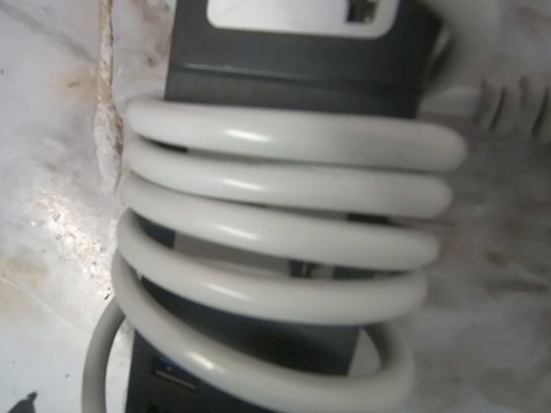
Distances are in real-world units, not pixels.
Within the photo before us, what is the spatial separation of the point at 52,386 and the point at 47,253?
0.049 meters

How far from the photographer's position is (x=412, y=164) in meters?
0.069

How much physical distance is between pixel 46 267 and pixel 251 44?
105 millimetres

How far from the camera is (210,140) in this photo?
6.2 cm

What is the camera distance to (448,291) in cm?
13.3

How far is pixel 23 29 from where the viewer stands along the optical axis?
0.355ft

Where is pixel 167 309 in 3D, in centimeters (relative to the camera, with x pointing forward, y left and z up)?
(7.1, 2.2, -2.0)

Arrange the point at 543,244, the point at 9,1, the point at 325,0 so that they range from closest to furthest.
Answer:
1. the point at 325,0
2. the point at 9,1
3. the point at 543,244

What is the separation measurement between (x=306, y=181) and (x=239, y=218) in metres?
0.013

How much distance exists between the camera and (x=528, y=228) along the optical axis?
13.4 cm

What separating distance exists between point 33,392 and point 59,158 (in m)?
0.086

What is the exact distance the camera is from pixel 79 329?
4.70 inches

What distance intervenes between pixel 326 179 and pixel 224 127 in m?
0.019

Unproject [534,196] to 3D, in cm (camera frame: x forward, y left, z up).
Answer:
(13.3, -7.5, 0.3)

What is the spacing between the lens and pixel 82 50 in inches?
4.39

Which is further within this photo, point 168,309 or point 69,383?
point 69,383

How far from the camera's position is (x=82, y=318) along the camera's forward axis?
0.391 feet

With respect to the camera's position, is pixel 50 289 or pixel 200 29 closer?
pixel 200 29

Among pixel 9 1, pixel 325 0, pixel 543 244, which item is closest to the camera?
pixel 325 0

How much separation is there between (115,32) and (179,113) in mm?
73

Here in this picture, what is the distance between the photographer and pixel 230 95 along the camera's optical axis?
0.067 m

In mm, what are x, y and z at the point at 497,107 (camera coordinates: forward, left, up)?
(128, -63, 27)
